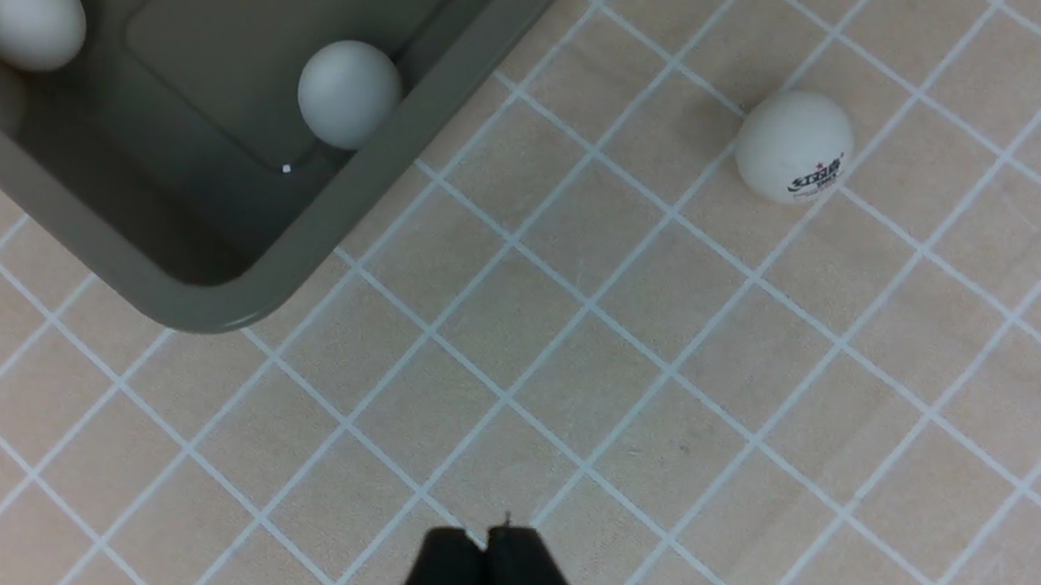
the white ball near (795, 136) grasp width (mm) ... 38
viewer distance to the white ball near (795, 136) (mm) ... 347
